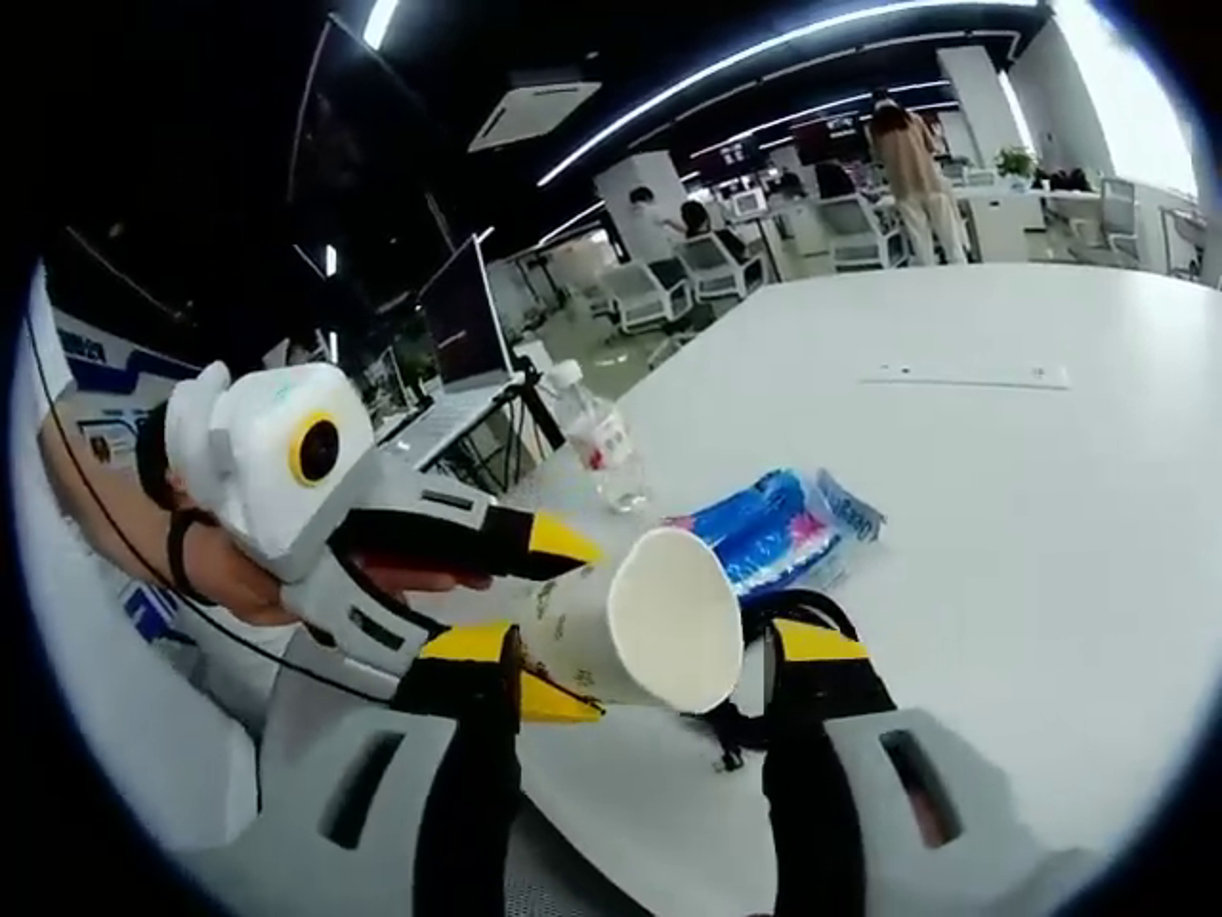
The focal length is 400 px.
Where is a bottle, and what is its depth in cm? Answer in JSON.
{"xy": [592, 425], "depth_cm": 39.5}
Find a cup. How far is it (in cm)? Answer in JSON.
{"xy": [642, 629], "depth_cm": 10.4}
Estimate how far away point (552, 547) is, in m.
0.17
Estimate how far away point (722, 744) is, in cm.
18.4
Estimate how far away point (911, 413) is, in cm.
36.1
